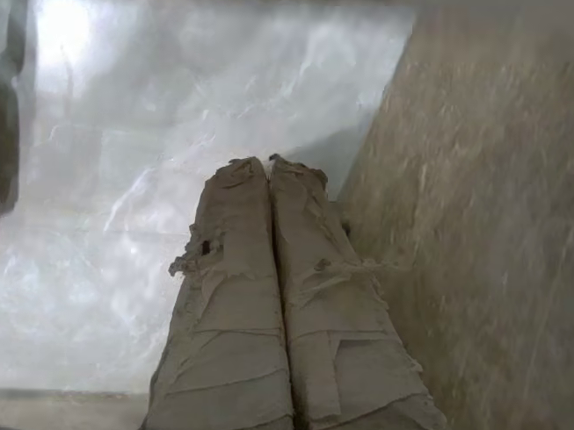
[request] Which one is farther, camera-wise: the spot at (212,73) or the spot at (549,178)?
[reply] spot at (212,73)
[request] camera to the spot at (6,266) distance pls
Report lengths in meters. A rough figure will do. Number only.
[reply] 0.79
[request] How far back from the lens is the spot at (482,264) in meters? A rough figure will do. Number only.
[reply] 0.49
[request] Is the spot at (371,63) or is the spot at (75,310) the farther one from the camera?
[reply] spot at (75,310)
[request] Please estimate how far the spot at (75,310) lies from the spot at (549,178). Report lengths in meters. A rough figure will do. Number only.
[reply] 0.71
[request] Need depth of the spot at (318,107) from the camera. Report lengths in meters. A rough figure will do. Number only.
[reply] 0.69
[request] How far is the spot at (6,266) located from the spot at (212,73) in meters? A rough figure will do. Number only.
[reply] 0.43
